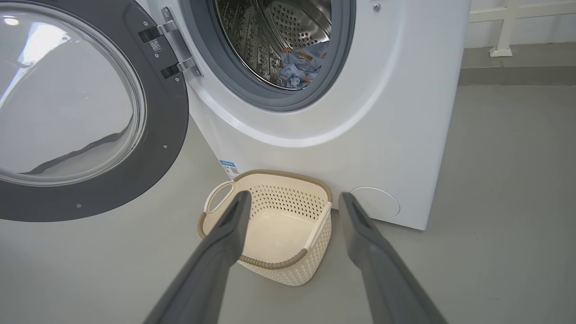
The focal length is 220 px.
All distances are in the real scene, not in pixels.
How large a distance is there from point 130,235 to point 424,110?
85.9cm

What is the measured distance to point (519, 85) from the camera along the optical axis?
71.7 cm

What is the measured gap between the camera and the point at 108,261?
63.7 centimetres

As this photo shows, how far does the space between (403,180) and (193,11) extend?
0.493 metres

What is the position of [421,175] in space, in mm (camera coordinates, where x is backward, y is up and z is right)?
(-358, -23, 220)

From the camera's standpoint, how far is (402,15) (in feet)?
0.809

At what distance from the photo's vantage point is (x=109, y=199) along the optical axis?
1.532 feet

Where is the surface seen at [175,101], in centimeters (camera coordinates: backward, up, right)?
(-47.4, 13.1, -24.5)

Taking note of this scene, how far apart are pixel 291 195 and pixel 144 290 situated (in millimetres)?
431

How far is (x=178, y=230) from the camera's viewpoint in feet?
2.161

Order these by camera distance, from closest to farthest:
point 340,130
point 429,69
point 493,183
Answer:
1. point 429,69
2. point 340,130
3. point 493,183

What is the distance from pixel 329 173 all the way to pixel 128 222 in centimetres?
72.6

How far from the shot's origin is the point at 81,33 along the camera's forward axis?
34.2 centimetres

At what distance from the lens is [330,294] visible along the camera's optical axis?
0.413 metres

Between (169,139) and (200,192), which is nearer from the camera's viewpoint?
(169,139)

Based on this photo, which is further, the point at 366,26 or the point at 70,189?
the point at 70,189

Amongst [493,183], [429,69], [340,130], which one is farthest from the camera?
[493,183]

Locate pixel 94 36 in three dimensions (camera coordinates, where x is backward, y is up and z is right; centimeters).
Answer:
(-35.6, 21.3, -33.0)

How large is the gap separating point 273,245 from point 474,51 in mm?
1023

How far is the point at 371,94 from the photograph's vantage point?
1.065 feet

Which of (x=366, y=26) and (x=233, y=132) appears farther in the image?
(x=233, y=132)

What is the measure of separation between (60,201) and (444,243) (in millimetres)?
757

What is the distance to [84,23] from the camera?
342 mm
